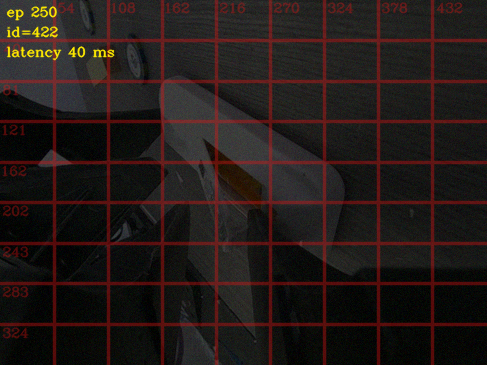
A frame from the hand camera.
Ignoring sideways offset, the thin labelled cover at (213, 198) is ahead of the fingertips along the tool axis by 1.0 cm.
